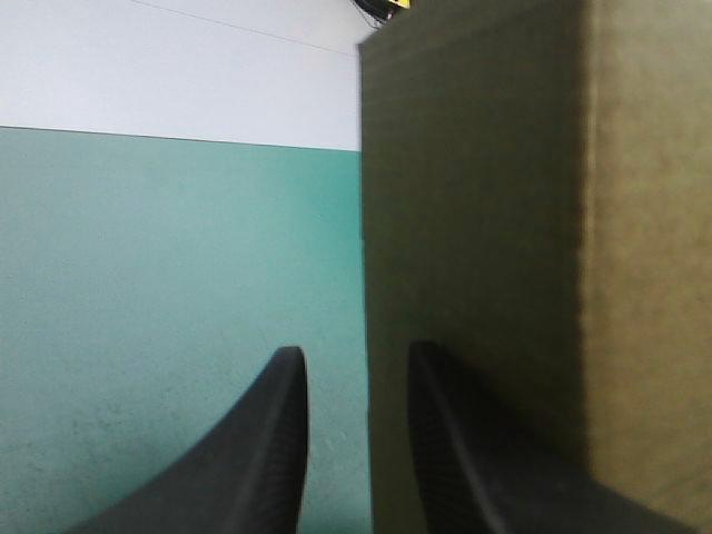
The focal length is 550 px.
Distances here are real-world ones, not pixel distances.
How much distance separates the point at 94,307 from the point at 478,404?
481 millimetres

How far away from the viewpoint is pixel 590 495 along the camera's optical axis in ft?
0.211

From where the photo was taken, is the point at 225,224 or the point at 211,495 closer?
the point at 211,495

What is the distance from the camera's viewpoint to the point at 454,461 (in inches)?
2.98

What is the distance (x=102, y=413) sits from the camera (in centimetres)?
44.6

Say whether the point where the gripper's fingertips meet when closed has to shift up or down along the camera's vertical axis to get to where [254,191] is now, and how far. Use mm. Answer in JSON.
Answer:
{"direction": "up", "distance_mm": 96}

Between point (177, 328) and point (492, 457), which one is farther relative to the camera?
point (177, 328)

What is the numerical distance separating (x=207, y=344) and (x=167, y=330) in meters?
0.041

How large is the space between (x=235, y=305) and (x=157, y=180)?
18.0cm

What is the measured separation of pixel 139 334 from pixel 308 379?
0.595 ft

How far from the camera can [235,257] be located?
0.640m

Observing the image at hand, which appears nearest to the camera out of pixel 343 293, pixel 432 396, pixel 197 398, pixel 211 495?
pixel 211 495

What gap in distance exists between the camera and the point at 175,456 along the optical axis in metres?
0.458

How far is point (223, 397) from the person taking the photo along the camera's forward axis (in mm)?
517

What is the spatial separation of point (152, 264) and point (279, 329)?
15.2cm

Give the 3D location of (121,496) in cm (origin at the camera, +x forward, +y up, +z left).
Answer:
(41.7, -19.3, 17.2)

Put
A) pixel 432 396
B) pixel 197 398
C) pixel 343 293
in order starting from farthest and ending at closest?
1. pixel 343 293
2. pixel 197 398
3. pixel 432 396

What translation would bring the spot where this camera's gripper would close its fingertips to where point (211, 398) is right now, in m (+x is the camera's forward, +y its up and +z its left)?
(0.390, -0.116, 0.130)

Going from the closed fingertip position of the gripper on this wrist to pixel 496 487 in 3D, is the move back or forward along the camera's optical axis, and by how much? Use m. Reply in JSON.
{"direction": "back", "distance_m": 0.054}

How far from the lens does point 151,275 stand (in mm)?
556

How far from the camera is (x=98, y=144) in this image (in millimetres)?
626

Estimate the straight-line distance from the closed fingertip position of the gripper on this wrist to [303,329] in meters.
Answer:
0.521

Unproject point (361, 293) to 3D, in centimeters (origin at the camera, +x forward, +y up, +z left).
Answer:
(73.8, -7.2, -1.3)

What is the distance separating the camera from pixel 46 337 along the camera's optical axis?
0.456m

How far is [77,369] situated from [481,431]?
453 mm

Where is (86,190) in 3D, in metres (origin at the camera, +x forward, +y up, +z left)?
(0.575, 0.051, 0.275)

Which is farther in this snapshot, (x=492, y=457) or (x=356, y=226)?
(x=356, y=226)
